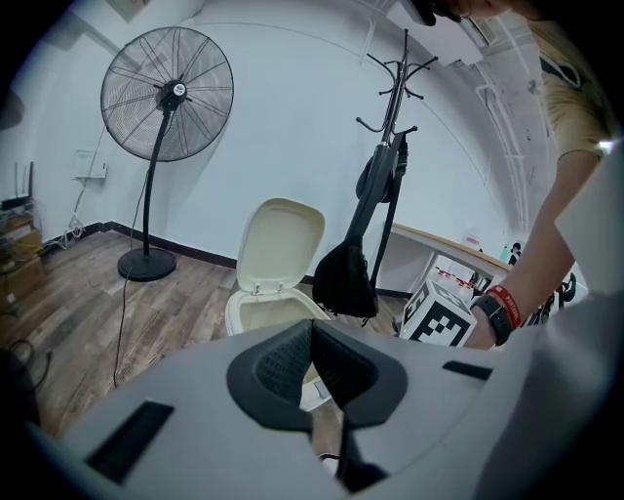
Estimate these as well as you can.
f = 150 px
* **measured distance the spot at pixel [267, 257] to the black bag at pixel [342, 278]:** 27.7 cm
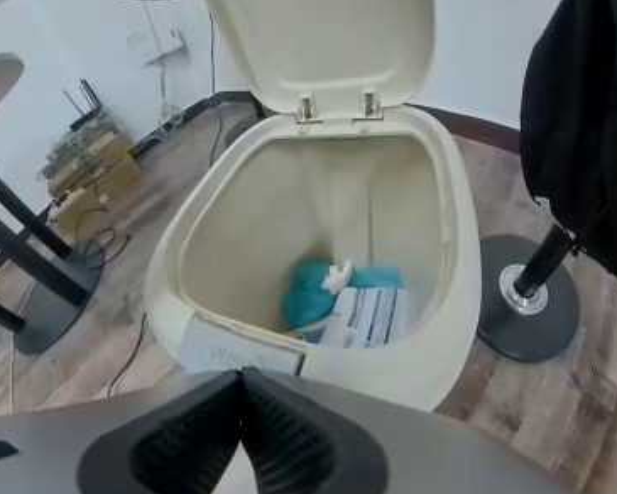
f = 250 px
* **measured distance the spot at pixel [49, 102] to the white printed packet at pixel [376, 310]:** 193.8 cm
